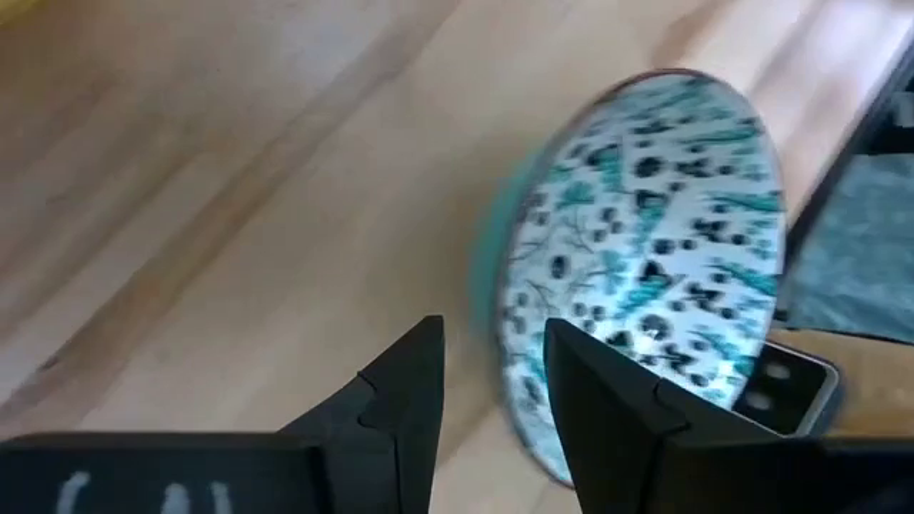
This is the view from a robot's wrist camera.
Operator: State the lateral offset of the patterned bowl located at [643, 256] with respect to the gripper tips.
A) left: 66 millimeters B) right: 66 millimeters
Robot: B)
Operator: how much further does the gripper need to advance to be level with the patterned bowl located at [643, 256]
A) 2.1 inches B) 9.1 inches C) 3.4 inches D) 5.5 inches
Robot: C)
